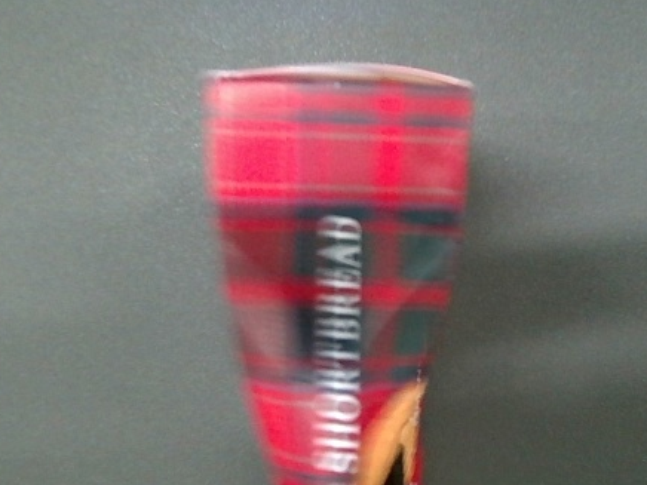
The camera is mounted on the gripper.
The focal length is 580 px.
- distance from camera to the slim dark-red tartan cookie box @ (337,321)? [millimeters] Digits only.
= 127
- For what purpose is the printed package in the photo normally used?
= It is normally used to hold and protect shortbread biscuits until they are eaten.
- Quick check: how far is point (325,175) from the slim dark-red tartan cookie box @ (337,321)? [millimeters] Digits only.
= 32
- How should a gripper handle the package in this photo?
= It should grasp the package gently by its sides, so as not to crush it or break any contents.
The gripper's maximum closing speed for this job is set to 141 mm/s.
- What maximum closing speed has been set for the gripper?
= The gripper's maximum closing speed has been set to 141 mm/s.
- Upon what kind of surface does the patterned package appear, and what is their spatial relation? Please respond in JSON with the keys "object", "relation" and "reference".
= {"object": "patterned package", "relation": "on", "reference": "plain grey surface"}
